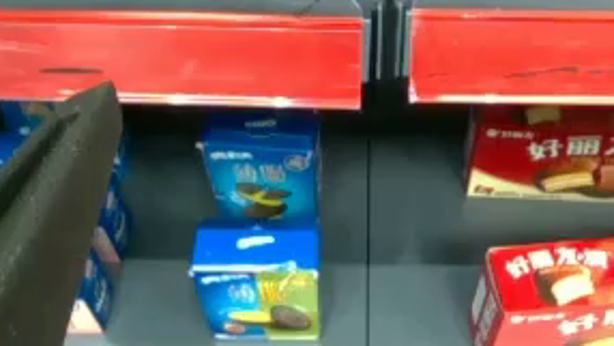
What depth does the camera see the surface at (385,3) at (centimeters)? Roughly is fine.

29 centimeters

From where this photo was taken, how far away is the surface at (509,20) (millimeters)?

286 millimeters

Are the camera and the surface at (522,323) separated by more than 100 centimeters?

no

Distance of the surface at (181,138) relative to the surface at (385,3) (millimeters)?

459 millimeters

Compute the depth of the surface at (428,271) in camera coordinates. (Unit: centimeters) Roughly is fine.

63 centimeters

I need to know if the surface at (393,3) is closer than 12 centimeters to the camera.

no

